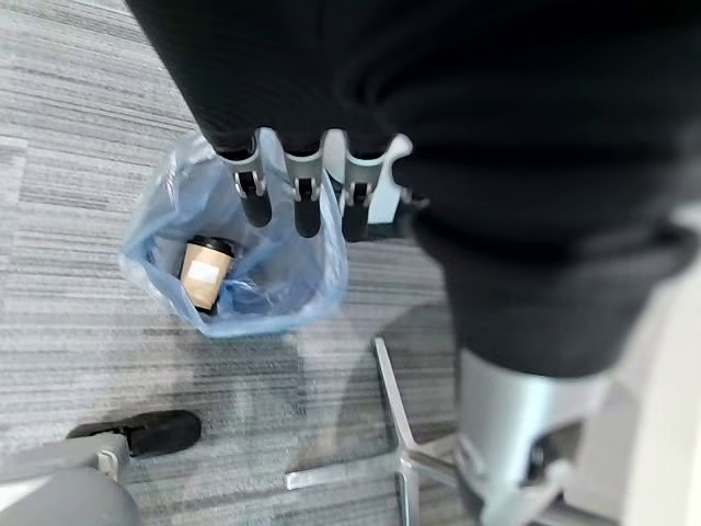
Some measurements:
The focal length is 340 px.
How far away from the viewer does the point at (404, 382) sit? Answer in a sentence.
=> The distance from the camera to the point at (404, 382) is 74.8 centimetres.
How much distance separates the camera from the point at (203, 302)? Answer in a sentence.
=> The point at (203, 302) sits 50.3 centimetres from the camera.
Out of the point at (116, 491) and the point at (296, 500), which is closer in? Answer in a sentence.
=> Of the two, the point at (116, 491) and the point at (296, 500), the one nearest the camera is the point at (116, 491).
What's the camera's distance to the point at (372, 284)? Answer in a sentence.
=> Looking through the camera, the point at (372, 284) is about 75.3 centimetres away.
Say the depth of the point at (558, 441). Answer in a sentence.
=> The point at (558, 441) sits 6.2 centimetres from the camera.
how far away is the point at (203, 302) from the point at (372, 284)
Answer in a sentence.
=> In the real scene, the point at (372, 284) and the point at (203, 302) are separated by 36.1 centimetres, point to point.
